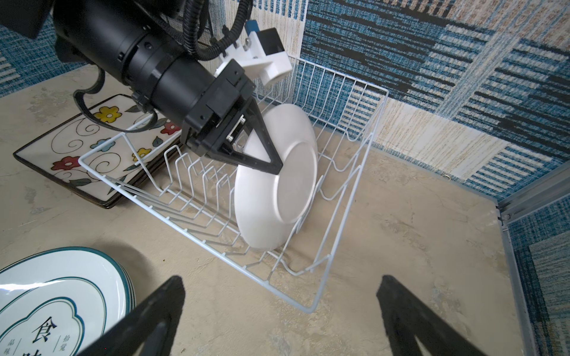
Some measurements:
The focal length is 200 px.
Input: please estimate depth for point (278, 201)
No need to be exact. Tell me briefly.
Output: Roughly 0.26 m from the viewpoint.
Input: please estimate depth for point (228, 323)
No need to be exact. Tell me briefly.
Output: Roughly 0.27 m from the viewpoint.
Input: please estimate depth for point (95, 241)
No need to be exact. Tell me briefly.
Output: Roughly 0.31 m from the viewpoint.
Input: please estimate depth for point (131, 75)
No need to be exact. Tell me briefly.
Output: Roughly 0.16 m from the viewpoint.
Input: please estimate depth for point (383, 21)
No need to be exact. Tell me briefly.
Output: Roughly 0.38 m from the viewpoint.
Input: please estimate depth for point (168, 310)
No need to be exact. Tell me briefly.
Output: Roughly 0.08 m from the viewpoint.
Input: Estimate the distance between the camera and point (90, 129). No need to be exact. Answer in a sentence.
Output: The camera is 0.40 m from point (90, 129).
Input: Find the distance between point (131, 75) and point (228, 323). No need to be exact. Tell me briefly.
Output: Looks like 0.29 m.
